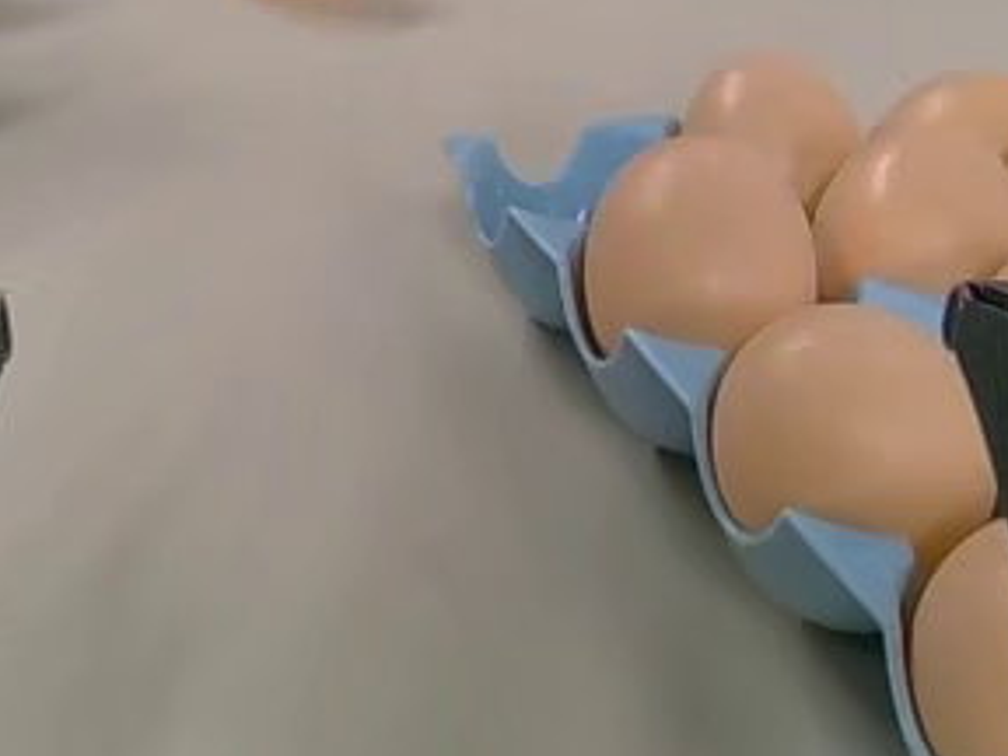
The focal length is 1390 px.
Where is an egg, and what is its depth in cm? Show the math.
Pixel: (698, 239)
Opposite edges: (586, 245), (813, 245)
Size in the image = 813 - 586 = 227 px
Actual size ≈ 4.2 cm
Distance from the camera = focal length · actual size / size in the image = 1390 · 4.2 / 227 = 25.7 cm
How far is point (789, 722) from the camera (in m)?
0.205
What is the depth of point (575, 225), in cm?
28.5
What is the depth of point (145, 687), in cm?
20.1
